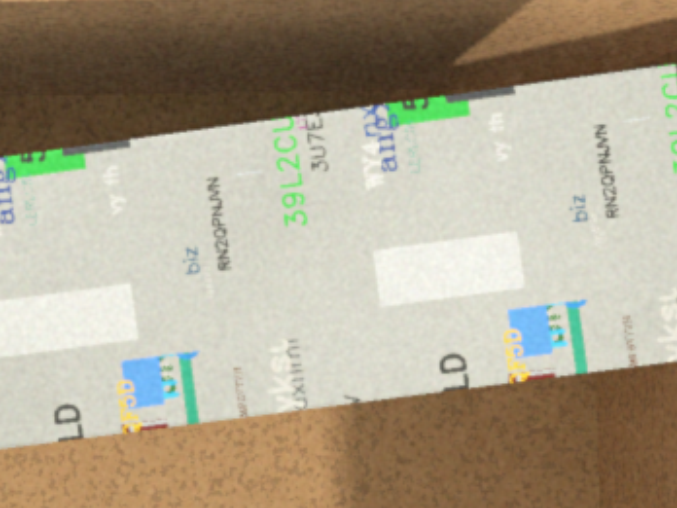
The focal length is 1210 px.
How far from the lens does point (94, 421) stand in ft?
0.77

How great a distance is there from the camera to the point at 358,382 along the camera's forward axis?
24.1 centimetres

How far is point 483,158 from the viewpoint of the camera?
24.3 cm

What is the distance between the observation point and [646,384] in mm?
405

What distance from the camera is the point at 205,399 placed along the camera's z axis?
0.781 feet

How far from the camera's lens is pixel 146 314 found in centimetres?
23.7

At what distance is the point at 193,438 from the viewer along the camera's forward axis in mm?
441

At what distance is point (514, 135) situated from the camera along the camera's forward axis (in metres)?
0.24
